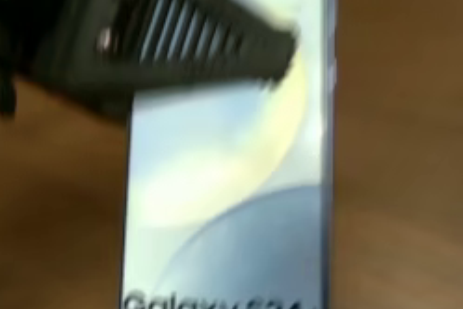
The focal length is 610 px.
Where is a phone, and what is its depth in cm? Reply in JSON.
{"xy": [227, 254], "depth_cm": 19.0}
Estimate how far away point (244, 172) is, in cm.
19.3
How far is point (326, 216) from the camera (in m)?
0.183
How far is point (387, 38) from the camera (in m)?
0.494
